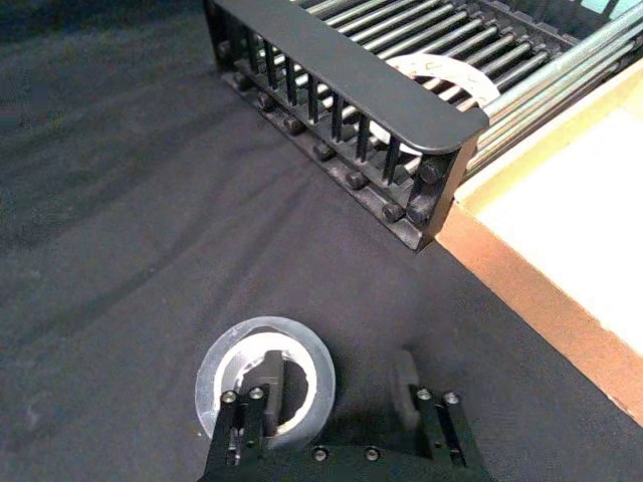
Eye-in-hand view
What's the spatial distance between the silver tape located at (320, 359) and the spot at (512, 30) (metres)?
About 0.318m apart.
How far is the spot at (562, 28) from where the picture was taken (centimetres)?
Its depth is about 31.2cm.
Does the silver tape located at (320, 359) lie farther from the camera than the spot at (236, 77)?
no
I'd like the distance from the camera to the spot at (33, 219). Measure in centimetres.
Around 24.3cm.
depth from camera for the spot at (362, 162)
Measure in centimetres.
The spot at (362, 162) sits about 23.6cm away.
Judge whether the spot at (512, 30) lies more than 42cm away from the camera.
no
